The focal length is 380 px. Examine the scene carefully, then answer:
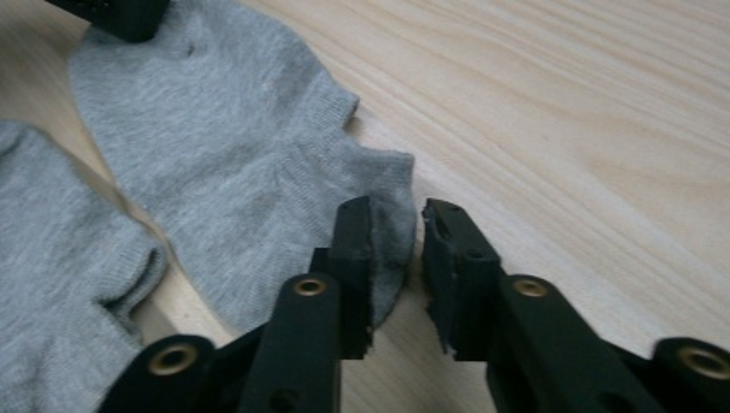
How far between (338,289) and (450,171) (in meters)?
0.07

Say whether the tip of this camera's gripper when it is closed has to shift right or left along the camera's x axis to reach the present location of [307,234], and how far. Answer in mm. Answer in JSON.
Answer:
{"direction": "left", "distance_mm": 24}

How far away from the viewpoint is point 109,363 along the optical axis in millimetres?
84

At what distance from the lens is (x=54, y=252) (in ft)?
0.39

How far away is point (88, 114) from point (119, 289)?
0.07 meters

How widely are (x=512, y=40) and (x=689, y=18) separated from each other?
0.07 meters

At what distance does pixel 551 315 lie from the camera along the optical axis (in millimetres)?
61

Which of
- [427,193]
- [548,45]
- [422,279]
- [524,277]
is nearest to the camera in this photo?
[524,277]

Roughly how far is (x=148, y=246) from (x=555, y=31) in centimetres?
17.1

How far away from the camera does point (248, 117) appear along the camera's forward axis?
0.12 metres

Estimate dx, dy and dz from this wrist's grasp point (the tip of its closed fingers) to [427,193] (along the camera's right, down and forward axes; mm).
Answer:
(12, -11, 11)

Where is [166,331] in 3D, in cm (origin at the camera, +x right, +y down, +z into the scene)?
(-5.8, 3.7, 10.9)

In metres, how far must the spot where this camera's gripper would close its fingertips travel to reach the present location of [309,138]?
0.04

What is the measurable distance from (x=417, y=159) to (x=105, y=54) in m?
0.14

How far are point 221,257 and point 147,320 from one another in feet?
0.12

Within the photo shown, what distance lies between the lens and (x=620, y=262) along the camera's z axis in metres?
0.11

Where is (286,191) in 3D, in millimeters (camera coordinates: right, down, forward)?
(-22, -4, 104)

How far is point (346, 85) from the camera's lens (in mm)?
146

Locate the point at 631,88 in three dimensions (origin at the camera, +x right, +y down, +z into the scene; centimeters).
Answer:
(9.8, -4.3, 13.6)

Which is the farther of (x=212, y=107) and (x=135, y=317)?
(x=212, y=107)

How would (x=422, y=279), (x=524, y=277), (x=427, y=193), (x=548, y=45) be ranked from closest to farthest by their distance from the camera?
(x=524, y=277), (x=422, y=279), (x=427, y=193), (x=548, y=45)

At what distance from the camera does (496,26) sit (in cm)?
15.4

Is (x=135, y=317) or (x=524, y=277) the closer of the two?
(x=524, y=277)

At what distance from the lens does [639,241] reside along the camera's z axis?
0.367 feet

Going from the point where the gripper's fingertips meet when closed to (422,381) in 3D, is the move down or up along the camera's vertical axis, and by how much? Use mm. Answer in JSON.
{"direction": "down", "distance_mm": 40}

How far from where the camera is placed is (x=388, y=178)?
0.326ft
